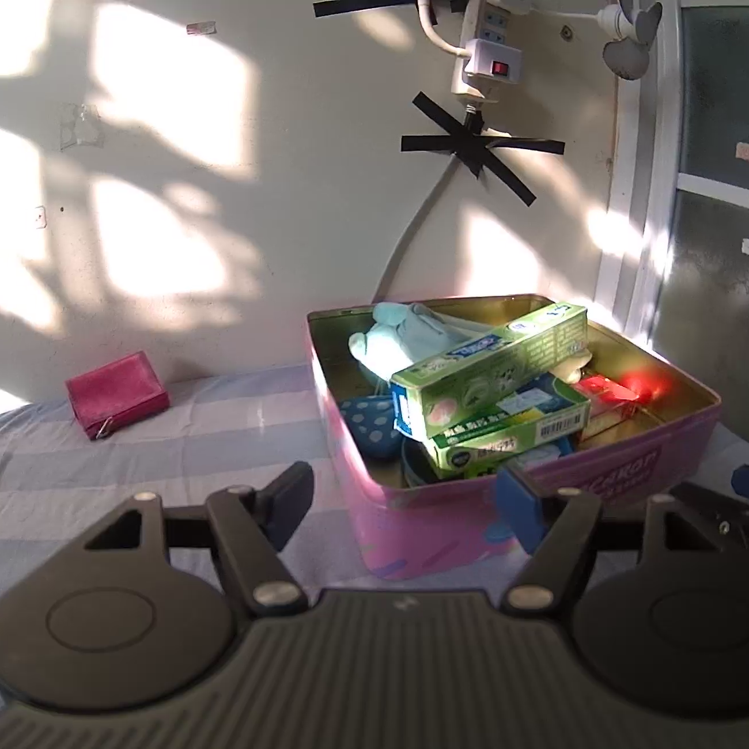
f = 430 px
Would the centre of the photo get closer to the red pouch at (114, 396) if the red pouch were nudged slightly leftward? no
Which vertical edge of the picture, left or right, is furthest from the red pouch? right
